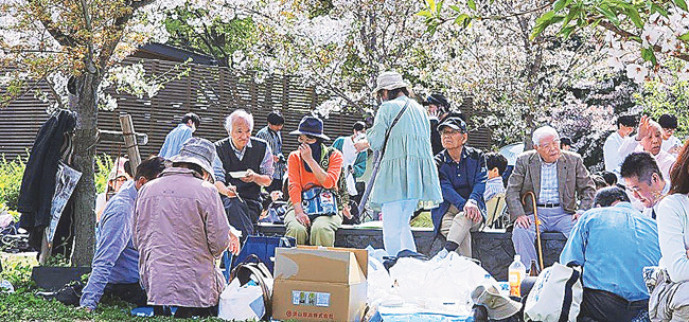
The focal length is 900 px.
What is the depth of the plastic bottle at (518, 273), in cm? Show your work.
Edges: (517, 254), (517, 297)
True span ≈ 33.6 cm
Span in pixels = 297 - 254 = 43 px
Depth = focal length · true span / span in pixels = 900 · 33.6 / 43 = 703.3 cm
